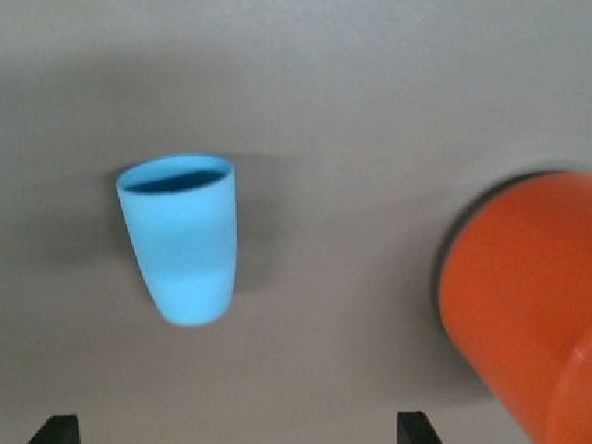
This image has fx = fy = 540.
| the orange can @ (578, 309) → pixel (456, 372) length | 19.1cm |
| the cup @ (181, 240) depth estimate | 33.6cm |
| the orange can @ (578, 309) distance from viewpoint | 30.1cm |
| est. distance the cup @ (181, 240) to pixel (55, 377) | 18.6cm |
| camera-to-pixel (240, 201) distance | 39.1cm |
